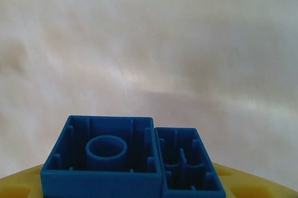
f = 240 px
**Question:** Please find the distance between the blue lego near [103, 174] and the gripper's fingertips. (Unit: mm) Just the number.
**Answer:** 35

